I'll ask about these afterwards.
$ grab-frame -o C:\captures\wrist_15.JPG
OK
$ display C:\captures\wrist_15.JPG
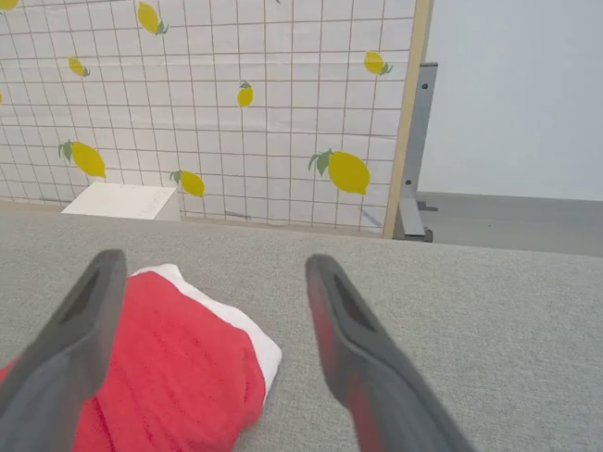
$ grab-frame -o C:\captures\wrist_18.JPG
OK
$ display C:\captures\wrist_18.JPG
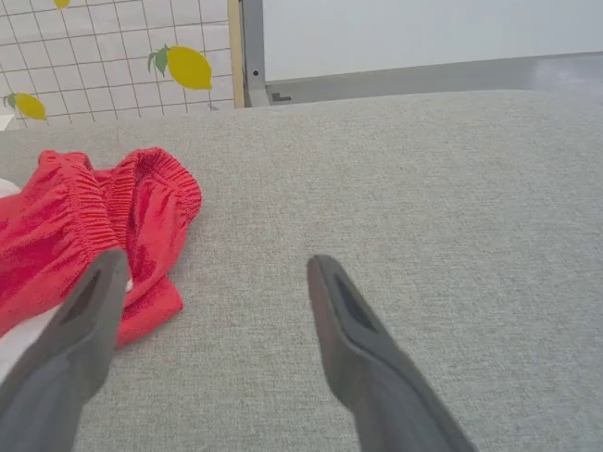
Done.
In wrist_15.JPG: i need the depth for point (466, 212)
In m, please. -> Depth: 1.162 meters.
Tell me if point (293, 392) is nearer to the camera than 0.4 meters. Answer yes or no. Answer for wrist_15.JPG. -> Yes.
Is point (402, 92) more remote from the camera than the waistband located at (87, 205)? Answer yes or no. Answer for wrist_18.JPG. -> Yes.
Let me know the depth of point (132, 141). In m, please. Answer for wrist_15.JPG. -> Roughly 0.952 meters.
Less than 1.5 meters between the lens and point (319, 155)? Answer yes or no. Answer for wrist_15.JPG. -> Yes.
